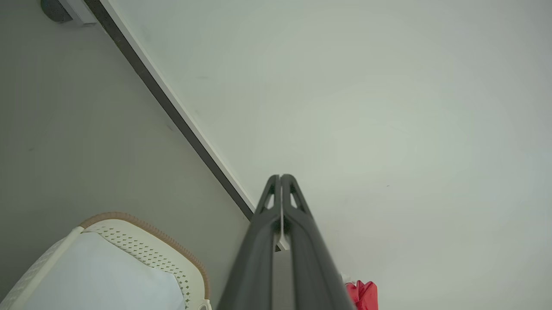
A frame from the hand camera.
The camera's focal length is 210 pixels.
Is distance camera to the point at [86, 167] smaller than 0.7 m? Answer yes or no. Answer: Yes
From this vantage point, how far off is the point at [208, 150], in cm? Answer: Approx. 77.3 cm
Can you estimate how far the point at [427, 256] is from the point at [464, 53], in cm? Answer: Approx. 86.9 cm
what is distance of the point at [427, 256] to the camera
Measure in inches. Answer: Approx. 37.7 in
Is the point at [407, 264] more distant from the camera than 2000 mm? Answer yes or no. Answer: No
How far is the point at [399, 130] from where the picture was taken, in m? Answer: Approx. 0.661 m
